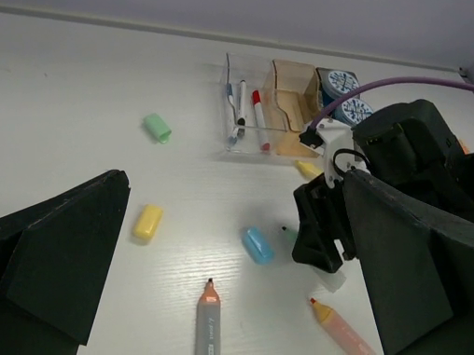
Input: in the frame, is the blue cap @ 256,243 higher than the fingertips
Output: No.
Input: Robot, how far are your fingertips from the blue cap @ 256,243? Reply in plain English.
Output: Close to 32.6 centimeters.
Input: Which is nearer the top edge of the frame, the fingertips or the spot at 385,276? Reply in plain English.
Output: The fingertips are closer to the top edge than the spot at 385,276.
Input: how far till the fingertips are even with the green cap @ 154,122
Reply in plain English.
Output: The green cap @ 154,122: 26.5 centimeters.
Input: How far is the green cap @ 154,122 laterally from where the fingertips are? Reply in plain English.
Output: Close to 12.9 centimeters to the left.
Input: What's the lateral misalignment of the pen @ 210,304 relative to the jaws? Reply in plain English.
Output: My estimate is 3.6 centimeters to the left.
